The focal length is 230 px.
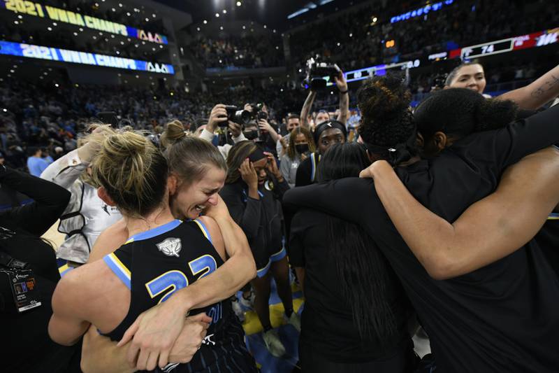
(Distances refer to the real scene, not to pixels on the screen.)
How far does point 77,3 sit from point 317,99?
20.3 metres

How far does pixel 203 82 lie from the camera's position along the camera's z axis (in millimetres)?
27016

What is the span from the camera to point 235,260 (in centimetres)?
114

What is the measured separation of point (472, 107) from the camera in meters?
0.99

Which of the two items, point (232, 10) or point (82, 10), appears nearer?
point (82, 10)

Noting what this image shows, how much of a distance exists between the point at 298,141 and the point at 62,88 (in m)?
21.5

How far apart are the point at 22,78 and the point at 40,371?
25.1 metres

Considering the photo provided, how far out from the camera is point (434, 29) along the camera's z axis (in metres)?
17.3

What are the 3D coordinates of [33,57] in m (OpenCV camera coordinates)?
(-15.90, -8.32, 14.90)

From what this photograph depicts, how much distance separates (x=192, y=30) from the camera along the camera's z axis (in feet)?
86.5

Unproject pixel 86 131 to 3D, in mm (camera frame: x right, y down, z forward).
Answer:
(-1639, -468, 1953)

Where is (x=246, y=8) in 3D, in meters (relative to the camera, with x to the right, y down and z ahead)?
(-3.41, -18.23, 23.64)

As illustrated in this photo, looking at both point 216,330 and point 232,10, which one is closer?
point 216,330

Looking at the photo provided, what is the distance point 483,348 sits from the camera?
35.5 inches

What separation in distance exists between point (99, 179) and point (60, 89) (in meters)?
21.8

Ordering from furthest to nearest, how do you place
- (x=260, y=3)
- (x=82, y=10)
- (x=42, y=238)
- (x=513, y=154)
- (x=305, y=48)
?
(x=305, y=48) > (x=260, y=3) > (x=82, y=10) > (x=42, y=238) > (x=513, y=154)

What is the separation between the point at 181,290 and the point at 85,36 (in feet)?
87.3

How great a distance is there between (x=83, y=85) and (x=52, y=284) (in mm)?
24050

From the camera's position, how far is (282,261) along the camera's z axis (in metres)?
2.30

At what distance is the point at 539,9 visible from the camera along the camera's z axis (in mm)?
13359

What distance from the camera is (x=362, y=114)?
47.0 inches

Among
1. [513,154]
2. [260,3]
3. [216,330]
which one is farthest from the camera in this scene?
[260,3]

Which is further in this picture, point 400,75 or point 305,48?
point 305,48
